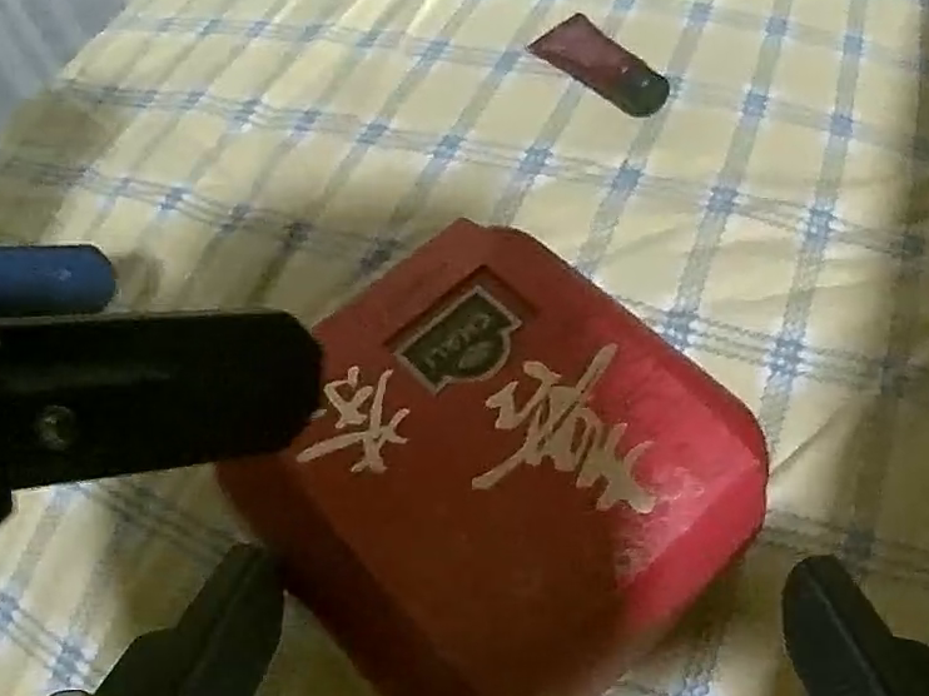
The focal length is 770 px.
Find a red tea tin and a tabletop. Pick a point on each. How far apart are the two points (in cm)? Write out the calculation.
Red tea tin: pixel (516, 483), depth: about 11.3 cm
Tabletop: pixel (428, 45), depth: about 26.9 cm
Gap across the image: about 13.7 cm
Depth gap = 26.9 - 11.3 = 15.6 cm
Total distance = sqrt(gap across the image^2 + depth gap^2) = sqrt(13.7^2 + 15.6^2) = 20.8 cm
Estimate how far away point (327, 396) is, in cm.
12.4
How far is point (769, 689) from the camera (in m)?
0.148
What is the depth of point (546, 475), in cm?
11.3
